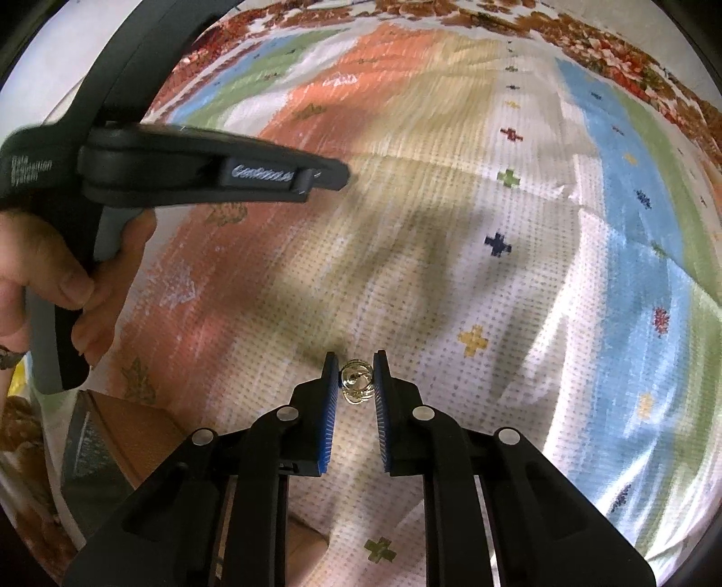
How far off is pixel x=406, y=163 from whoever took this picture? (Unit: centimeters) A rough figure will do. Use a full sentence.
Relative to the camera, pixel x=406, y=163 sits at a depth of 18 centimeters.
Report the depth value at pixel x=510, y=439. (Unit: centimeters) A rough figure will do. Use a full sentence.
From the viewpoint of this photo, pixel x=510, y=439 is 6 centimeters away.
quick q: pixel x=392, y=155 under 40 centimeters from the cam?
Yes.
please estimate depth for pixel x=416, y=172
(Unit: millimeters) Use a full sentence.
The camera is separated from pixel x=416, y=172 by 172 millimeters.
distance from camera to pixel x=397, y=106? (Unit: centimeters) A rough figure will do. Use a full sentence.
The distance from the camera to pixel x=397, y=106 is 21 centimeters.
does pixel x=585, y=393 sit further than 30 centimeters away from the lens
No.
